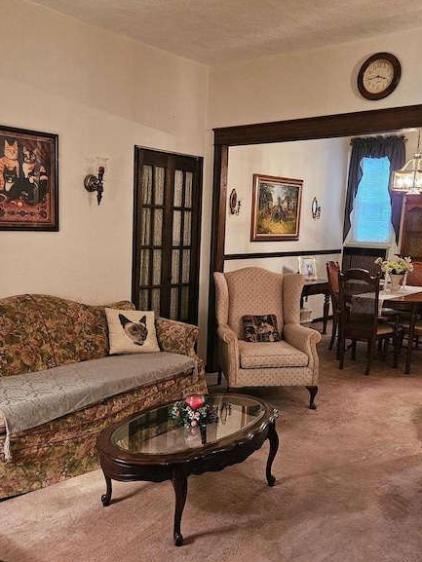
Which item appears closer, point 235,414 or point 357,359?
point 235,414

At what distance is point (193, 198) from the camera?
5534mm

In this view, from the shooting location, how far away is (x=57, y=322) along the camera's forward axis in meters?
4.11

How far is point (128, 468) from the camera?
8.41ft

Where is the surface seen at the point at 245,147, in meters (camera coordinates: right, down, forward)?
(0.38, -1.47, 6.48)

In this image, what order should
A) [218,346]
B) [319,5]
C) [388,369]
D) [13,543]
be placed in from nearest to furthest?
1. [13,543]
2. [319,5]
3. [218,346]
4. [388,369]

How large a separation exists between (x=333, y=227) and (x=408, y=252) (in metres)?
1.13

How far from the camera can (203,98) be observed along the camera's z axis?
17.9 feet

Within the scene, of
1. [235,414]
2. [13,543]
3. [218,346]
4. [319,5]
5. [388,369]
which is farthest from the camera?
[388,369]

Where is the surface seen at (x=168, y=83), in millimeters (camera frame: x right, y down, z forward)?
(-371, -1701, 5091)

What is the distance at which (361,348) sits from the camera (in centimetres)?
701

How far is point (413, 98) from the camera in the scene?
430 centimetres

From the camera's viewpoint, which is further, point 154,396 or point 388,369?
point 388,369

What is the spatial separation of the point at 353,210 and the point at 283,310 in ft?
13.3

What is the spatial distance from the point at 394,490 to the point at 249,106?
11.3 ft

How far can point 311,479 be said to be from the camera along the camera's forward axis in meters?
3.35

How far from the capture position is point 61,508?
9.63 ft

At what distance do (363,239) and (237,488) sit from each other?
6174 millimetres

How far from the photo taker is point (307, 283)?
7.10m

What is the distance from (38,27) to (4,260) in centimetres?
162

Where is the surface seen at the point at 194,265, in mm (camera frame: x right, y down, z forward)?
(-161, -146, 5583)

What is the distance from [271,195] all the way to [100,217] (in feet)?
9.56
